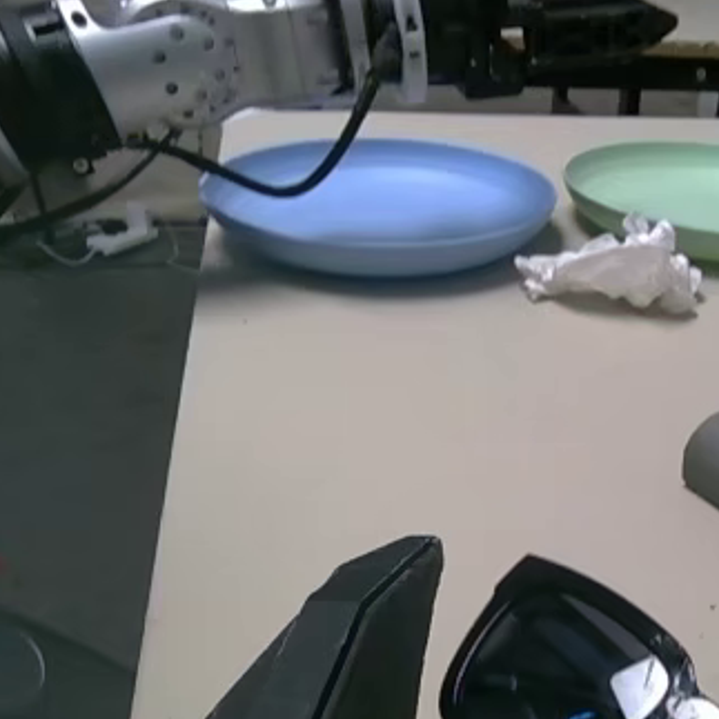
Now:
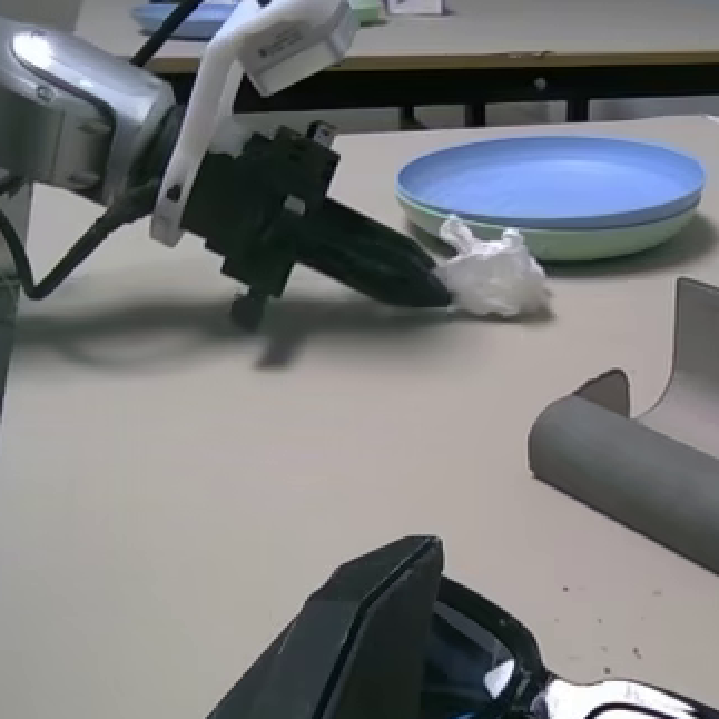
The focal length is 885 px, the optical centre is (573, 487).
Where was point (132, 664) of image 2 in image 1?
hidden
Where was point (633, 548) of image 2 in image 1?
out of view
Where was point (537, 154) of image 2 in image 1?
[701, 152]
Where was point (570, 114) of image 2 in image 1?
out of view
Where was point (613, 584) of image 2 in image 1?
out of view
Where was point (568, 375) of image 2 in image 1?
out of view
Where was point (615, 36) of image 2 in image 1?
out of view
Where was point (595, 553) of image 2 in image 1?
out of view
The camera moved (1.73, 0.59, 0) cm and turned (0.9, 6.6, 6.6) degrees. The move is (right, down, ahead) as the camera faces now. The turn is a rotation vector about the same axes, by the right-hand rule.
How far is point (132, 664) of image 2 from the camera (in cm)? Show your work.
Match in image 1: hidden, so can't triangulate
Depth ≈ 22.2 cm
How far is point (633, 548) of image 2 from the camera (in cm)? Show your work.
Match in image 1: out of view, so can't triangulate
Depth ≈ 27.9 cm
